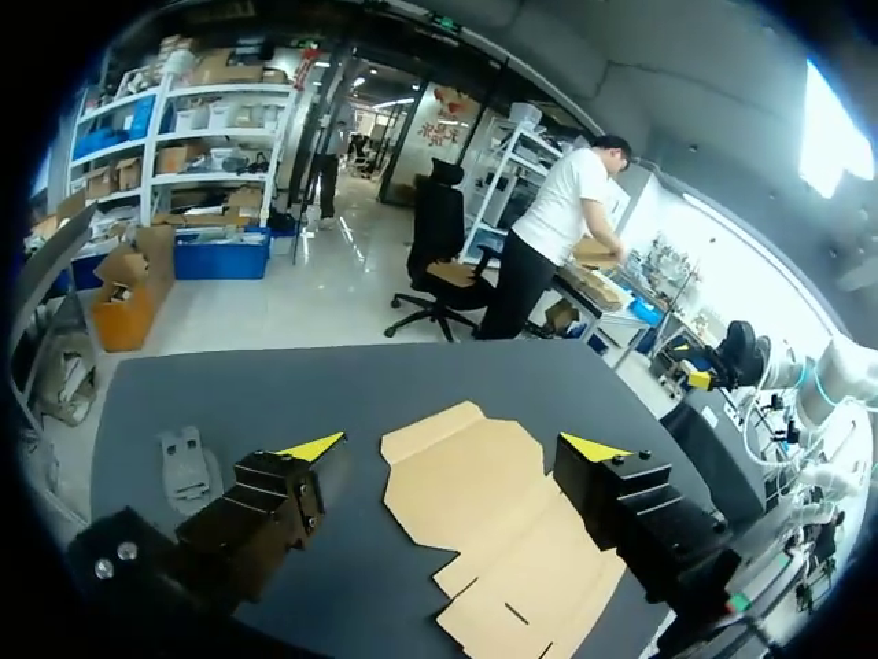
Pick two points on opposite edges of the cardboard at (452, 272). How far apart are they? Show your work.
Real size ≈ 29.0 cm
Endpoints: (429, 265), (474, 279)
Apparent size = √((474 − 429)² + (279 − 265)²) = 47 px
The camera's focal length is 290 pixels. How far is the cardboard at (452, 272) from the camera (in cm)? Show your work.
Depth = focal length × real size ÷ apparent size = 290 × 29.0 ÷ 47 = 178.9 cm
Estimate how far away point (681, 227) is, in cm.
329.4
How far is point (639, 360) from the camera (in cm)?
319.6
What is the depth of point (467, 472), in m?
0.366
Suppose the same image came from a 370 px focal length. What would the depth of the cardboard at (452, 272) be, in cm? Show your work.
Depth = focal length × real size ÷ apparent size = 370 × 29.0 ÷ 47 = 228.3 cm
